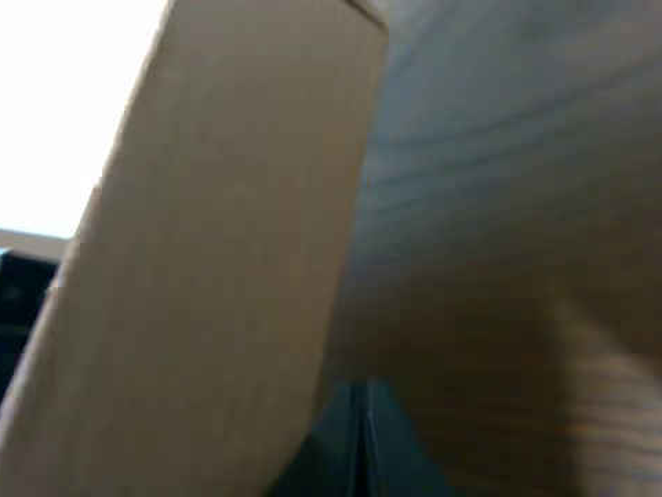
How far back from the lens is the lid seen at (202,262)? 7.7 centimetres
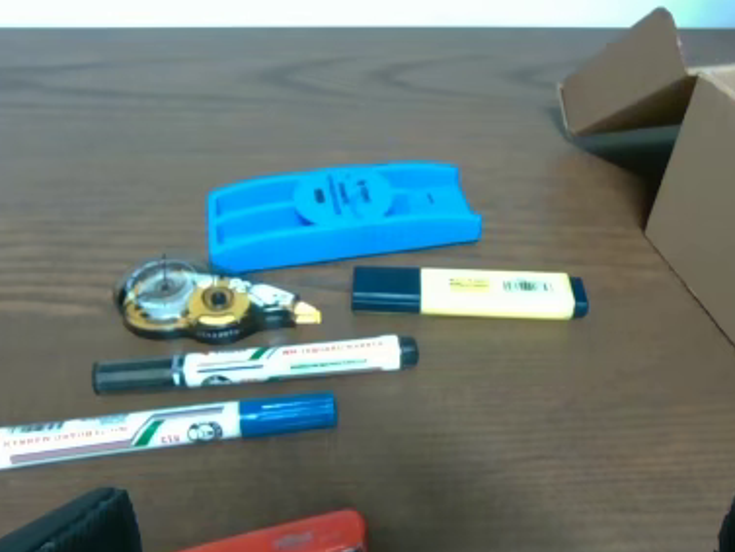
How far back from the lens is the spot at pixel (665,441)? 25.6 centimetres
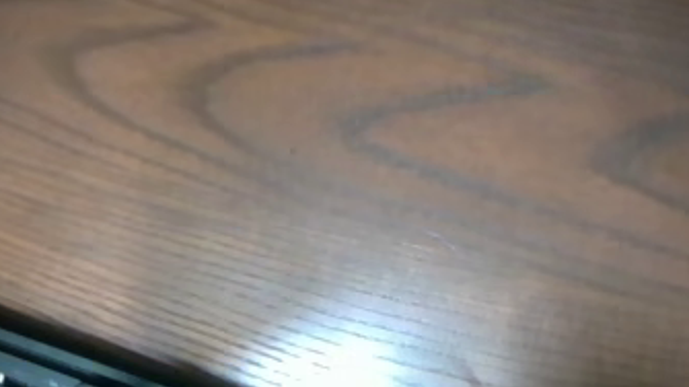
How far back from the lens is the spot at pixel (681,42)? 32.7 centimetres
